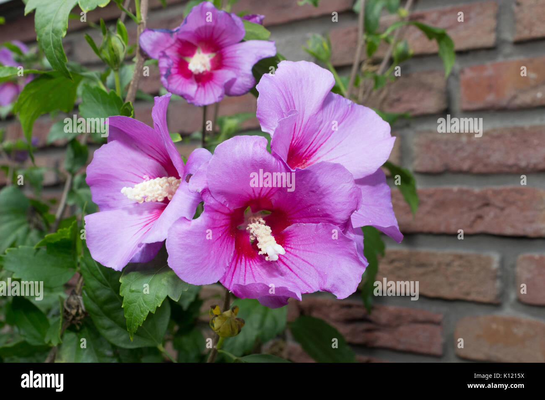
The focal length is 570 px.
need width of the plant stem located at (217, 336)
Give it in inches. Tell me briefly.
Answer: Roughly 0.2 inches.
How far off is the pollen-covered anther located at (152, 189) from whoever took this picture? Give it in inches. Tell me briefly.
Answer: Looks like 10.8 inches.
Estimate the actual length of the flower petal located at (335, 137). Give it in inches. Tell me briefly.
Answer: Looks like 2.3 inches.
